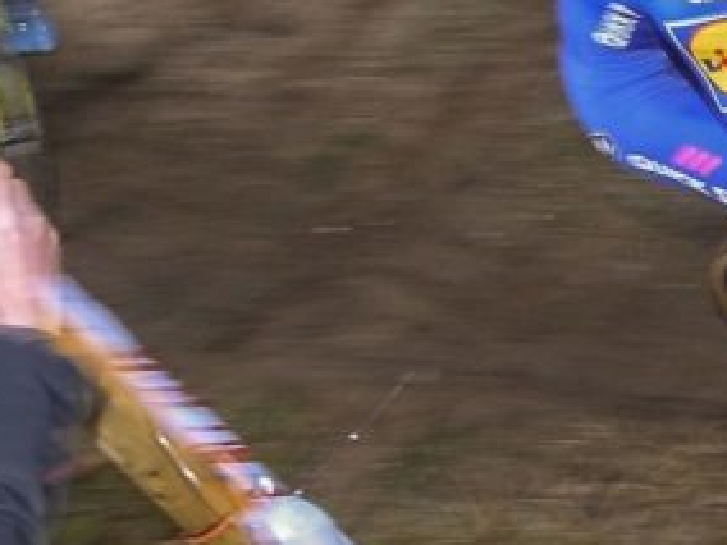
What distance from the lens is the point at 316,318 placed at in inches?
266

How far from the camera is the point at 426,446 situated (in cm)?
594

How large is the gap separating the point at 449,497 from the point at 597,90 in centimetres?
178

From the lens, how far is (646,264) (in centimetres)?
629

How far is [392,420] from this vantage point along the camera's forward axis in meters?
6.11

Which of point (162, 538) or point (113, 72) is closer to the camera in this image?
point (162, 538)

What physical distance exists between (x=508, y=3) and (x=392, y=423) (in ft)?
9.46

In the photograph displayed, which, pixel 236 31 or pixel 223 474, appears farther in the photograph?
pixel 236 31

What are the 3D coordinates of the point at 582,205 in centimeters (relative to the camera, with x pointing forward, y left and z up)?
(672, -95, 29)

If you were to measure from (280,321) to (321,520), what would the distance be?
9.52 feet

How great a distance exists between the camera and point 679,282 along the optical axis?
6138mm

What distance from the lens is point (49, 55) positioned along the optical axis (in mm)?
9225

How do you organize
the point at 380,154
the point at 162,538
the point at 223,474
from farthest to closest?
the point at 380,154, the point at 162,538, the point at 223,474

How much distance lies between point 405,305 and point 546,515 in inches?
56.9

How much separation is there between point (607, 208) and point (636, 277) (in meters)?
0.51

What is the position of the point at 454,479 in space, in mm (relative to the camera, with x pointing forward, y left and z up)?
(5744, -337, -757)

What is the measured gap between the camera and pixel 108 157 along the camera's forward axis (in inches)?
328

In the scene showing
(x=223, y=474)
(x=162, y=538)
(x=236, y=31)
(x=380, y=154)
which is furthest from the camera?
(x=236, y=31)

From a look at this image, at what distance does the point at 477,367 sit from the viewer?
6184 millimetres

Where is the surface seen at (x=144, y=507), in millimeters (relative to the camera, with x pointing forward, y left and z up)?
(6075, 817, -891)

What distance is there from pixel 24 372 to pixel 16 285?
0.16m

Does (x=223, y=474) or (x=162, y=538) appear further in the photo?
(x=162, y=538)

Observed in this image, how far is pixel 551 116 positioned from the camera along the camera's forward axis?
7.29 m
